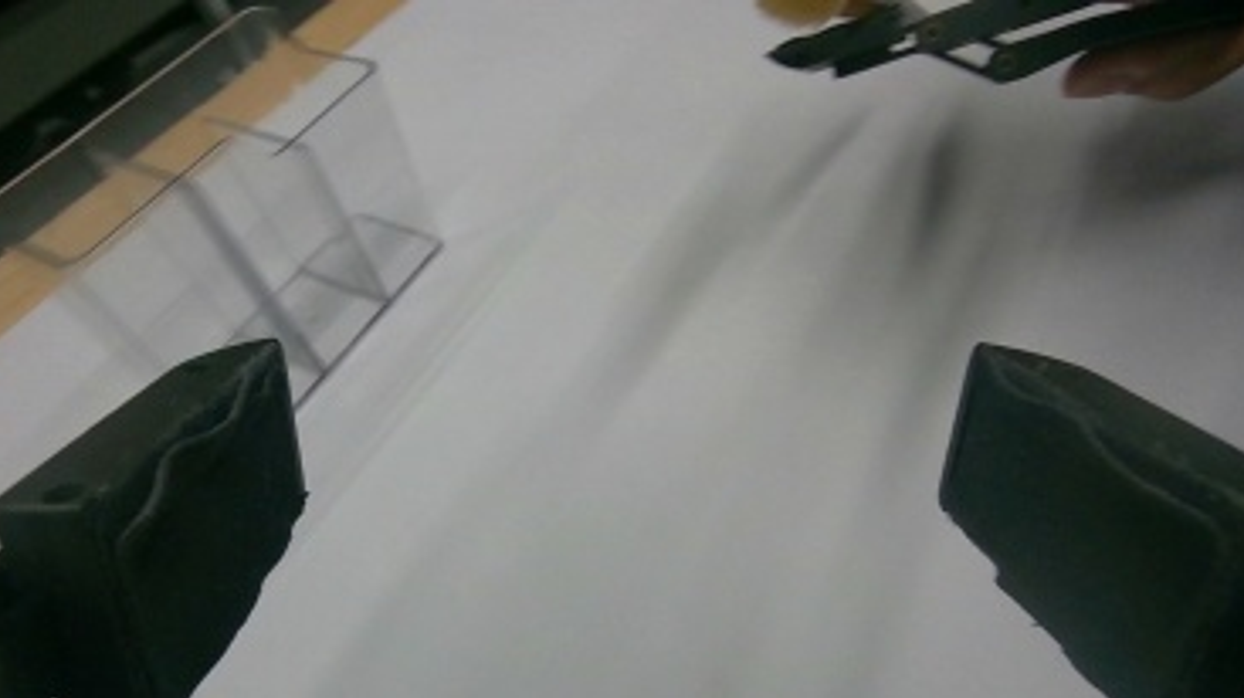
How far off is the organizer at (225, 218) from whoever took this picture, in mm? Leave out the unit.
236
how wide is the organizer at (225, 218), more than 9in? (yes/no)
No.
